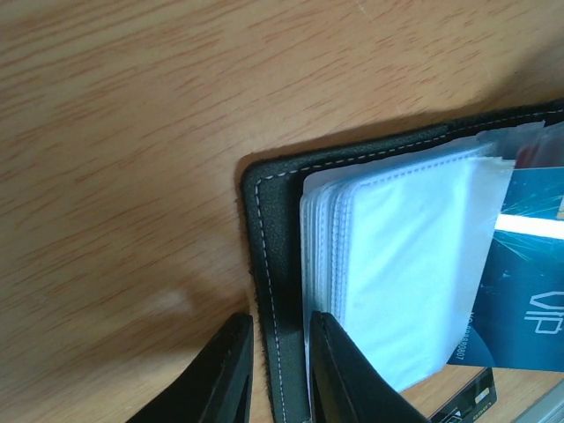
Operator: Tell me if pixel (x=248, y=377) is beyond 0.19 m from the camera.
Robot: No
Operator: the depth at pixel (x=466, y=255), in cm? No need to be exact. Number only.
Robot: 11
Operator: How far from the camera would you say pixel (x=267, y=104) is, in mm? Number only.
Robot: 73
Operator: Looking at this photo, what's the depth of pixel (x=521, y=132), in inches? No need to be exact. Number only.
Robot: 4
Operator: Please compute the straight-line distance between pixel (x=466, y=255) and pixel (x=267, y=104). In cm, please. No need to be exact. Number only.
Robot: 8
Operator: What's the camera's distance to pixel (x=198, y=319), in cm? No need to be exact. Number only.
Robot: 9
